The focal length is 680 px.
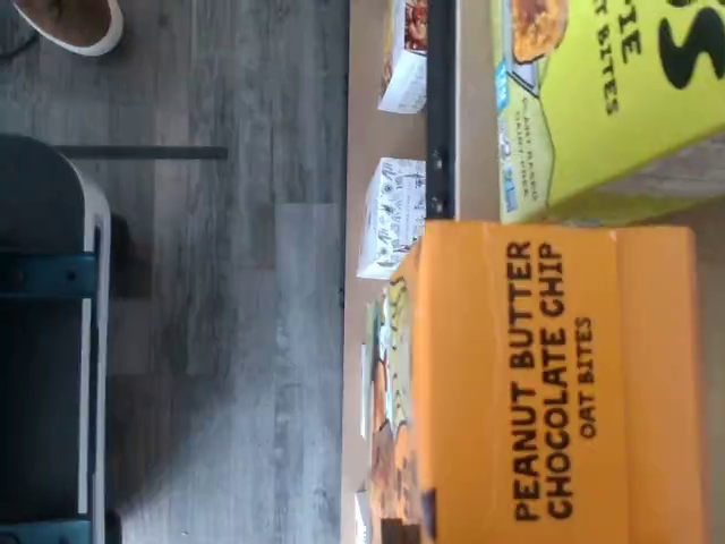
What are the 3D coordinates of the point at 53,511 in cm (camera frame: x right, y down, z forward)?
(-29.2, 20.8, 63.0)

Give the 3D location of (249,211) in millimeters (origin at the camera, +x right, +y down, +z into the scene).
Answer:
(-181, -108, 1007)

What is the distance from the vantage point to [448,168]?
30.7 cm

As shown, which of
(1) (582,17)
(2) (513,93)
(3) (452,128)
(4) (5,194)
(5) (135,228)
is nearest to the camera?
(1) (582,17)

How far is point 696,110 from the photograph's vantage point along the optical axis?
0.163 meters

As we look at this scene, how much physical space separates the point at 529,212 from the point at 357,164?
0.707 meters

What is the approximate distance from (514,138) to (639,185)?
2.70 inches

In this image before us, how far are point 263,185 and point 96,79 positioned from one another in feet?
0.931

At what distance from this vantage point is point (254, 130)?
1017mm

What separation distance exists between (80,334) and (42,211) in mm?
123

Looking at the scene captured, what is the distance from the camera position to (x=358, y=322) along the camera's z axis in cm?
93.7

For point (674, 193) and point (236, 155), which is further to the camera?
point (236, 155)

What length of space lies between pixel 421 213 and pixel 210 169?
389 millimetres

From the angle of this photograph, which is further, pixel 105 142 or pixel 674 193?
pixel 105 142

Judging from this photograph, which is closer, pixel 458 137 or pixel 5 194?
pixel 458 137

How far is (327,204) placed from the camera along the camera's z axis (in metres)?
1.022

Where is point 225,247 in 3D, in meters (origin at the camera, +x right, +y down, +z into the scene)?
(-0.214, -0.054, 0.998)

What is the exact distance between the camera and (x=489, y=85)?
11.61 inches

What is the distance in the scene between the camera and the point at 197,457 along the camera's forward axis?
967 millimetres

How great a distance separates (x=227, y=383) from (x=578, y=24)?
2.767 feet

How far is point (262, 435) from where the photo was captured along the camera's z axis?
0.979 meters

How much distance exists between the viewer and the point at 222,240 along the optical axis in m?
0.998

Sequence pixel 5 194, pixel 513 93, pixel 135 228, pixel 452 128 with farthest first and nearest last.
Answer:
pixel 135 228
pixel 5 194
pixel 452 128
pixel 513 93
